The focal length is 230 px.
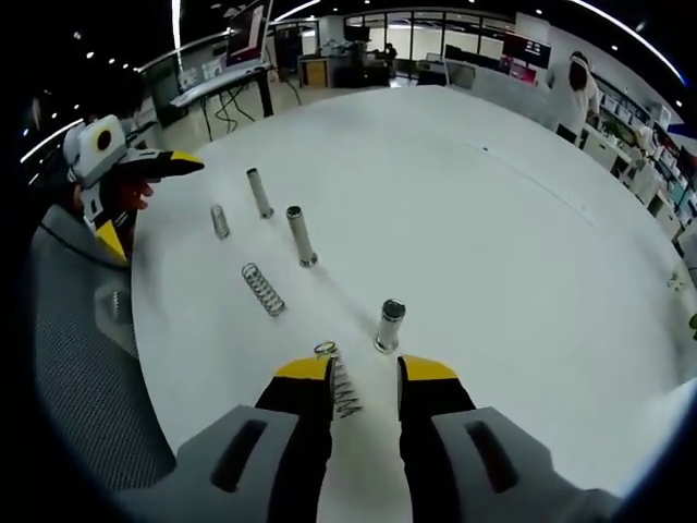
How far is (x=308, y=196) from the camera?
0.265 metres

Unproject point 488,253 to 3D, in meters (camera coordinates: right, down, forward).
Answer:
(0.129, -0.005, 0.201)

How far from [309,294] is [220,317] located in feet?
0.272

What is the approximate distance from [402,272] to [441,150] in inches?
10.51

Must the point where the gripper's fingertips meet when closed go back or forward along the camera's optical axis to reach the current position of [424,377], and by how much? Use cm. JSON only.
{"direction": "back", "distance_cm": 4.3}

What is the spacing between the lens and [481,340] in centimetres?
14.9

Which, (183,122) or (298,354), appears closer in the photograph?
(298,354)

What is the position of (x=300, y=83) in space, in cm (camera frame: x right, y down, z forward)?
(-121.7, -371.3, 376.4)

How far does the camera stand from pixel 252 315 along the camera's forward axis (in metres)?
0.170

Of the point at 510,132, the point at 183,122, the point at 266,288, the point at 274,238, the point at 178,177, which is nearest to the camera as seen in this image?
the point at 266,288

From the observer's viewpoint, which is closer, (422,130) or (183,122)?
(422,130)

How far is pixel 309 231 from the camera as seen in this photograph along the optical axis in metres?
0.227

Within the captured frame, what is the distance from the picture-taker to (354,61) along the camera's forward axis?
126.92 inches

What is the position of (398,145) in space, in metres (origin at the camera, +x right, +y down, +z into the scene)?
(0.068, -0.190, 0.352)

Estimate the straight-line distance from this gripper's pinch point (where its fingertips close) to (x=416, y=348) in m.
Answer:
0.046

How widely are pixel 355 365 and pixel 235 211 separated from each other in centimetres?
22.8

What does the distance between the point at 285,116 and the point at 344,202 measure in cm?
43.0

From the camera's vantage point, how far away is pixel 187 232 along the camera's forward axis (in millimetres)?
240

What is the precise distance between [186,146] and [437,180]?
3.152 metres

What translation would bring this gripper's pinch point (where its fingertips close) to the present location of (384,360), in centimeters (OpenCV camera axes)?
(1.5, 0.8, 2.1)

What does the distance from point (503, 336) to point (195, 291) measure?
0.278 meters

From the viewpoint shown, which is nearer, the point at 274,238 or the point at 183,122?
the point at 274,238

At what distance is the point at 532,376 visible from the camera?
0.405 feet

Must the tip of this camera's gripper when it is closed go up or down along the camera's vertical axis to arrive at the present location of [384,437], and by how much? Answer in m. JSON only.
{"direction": "down", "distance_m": 0.051}

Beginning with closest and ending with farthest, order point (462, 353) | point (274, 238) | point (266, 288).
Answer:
point (462, 353) → point (266, 288) → point (274, 238)

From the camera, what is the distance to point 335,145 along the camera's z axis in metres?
0.357

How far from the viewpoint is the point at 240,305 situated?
176 mm
